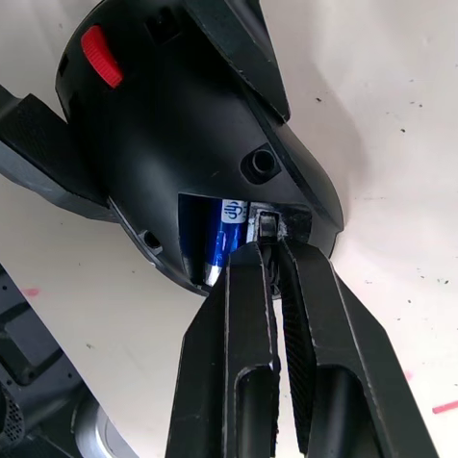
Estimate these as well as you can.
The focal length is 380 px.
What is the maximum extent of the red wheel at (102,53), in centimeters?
Roughly 1.7 cm at its longest.
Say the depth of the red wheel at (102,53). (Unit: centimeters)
9.9 cm or so.
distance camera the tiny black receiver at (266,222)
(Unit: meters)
I'd estimate 0.103 m.
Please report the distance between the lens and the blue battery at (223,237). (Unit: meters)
Maybe 0.109 m.
